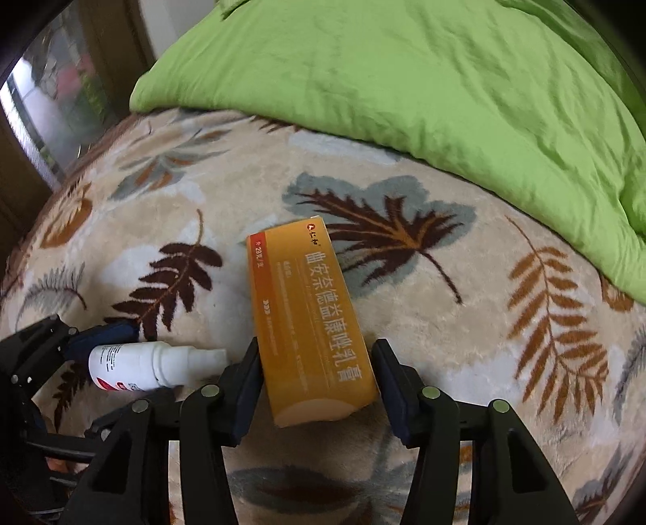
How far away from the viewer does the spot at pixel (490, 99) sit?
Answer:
About 16.3 centimetres.
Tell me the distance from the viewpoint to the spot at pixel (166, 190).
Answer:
About 18.9 centimetres.
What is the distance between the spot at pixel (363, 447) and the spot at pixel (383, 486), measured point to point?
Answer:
About 2.7 centimetres.
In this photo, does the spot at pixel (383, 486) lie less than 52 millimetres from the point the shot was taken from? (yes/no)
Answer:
No.
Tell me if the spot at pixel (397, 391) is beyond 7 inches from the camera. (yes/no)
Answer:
No.
